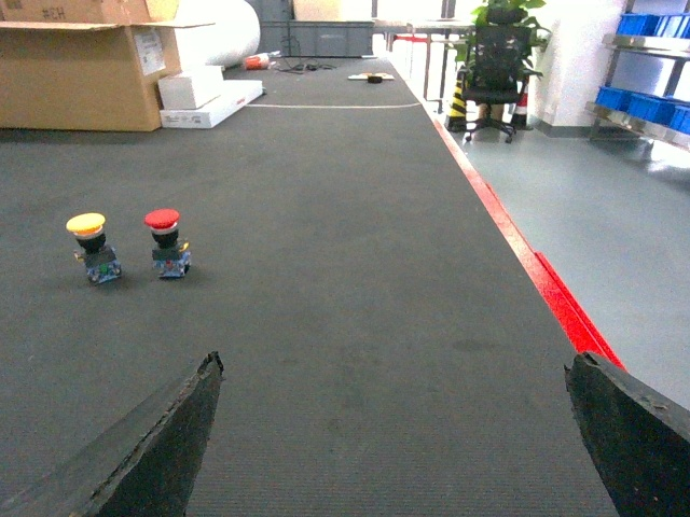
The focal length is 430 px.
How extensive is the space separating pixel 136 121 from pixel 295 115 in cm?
44.1

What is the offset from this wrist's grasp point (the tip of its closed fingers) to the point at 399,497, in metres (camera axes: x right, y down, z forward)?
(0.025, 0.134, 0.195)

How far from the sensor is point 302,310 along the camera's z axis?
472 millimetres

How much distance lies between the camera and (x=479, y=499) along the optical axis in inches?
11.61

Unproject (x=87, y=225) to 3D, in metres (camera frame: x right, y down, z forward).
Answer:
(-0.287, -0.047, 0.474)

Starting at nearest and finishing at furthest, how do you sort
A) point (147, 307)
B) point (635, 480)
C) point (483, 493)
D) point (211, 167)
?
point (635, 480) → point (483, 493) → point (147, 307) → point (211, 167)

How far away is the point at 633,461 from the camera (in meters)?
0.079

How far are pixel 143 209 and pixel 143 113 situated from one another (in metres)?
0.524

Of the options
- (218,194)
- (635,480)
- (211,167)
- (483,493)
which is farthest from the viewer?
(211,167)

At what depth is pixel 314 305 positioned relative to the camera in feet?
1.575

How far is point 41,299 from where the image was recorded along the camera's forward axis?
0.483m

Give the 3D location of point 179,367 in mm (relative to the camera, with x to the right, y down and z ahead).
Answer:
(-156, 91, 396)

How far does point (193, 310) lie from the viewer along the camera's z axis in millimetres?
469

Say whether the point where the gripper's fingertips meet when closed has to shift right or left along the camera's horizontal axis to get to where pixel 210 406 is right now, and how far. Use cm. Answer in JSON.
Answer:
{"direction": "left", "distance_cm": 3.9}

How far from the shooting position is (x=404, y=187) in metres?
0.808

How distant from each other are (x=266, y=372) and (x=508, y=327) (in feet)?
0.816

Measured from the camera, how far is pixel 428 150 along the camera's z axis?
1.010 m

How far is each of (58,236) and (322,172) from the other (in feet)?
1.529

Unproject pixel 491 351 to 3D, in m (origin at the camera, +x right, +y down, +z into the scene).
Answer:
(0.136, 0.081, 0.418)

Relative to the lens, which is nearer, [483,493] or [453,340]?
[483,493]

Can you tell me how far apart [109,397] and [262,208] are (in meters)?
0.411

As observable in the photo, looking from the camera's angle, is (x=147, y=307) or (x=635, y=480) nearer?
(x=635, y=480)

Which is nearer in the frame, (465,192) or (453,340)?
(453,340)

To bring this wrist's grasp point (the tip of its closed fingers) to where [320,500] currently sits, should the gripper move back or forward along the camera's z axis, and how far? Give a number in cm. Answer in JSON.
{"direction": "forward", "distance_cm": 19.3}

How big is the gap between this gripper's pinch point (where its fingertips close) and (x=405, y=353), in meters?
0.322

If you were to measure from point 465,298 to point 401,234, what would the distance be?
0.177 m

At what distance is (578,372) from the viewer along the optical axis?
9.8cm
